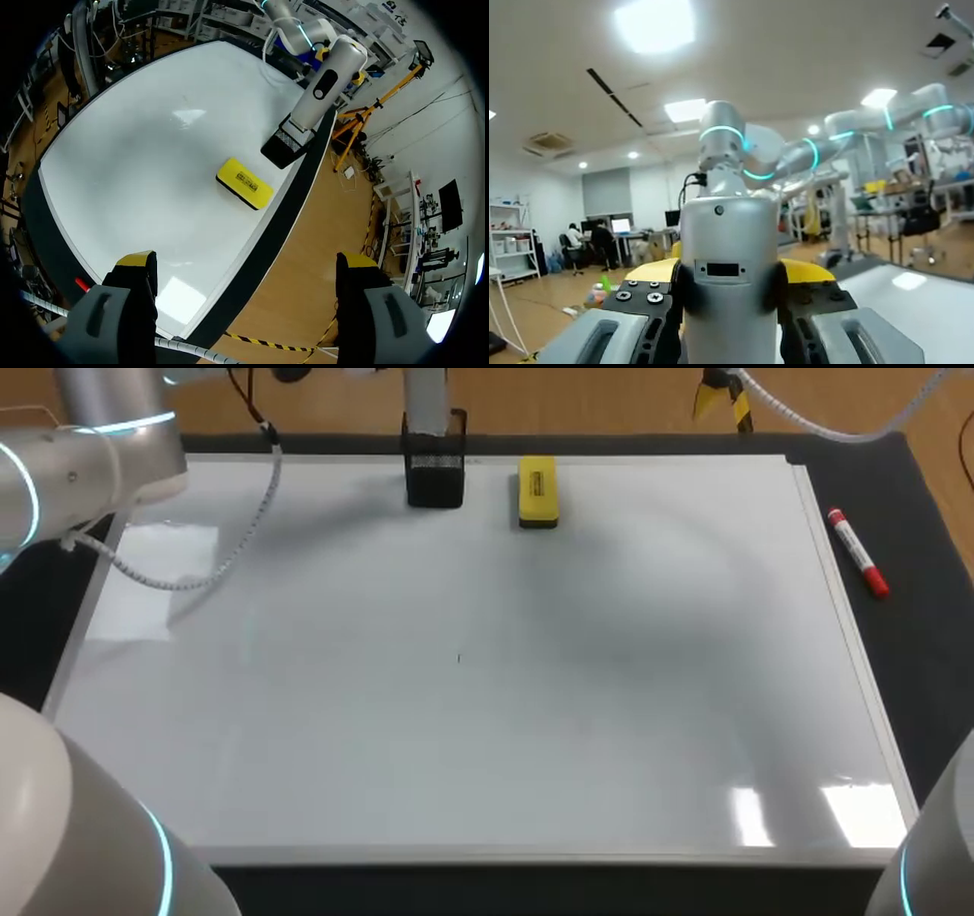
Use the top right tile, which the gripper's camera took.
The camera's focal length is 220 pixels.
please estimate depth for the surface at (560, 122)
The depth is 8.3 ft.

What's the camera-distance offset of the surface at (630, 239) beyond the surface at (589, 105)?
Close to 6.5 ft.

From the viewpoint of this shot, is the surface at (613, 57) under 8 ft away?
yes

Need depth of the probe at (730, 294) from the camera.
Estimated at 0.3 ft.

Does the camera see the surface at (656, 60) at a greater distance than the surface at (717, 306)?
yes

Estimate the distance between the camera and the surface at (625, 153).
Roughly 14.2 ft from the viewpoint.

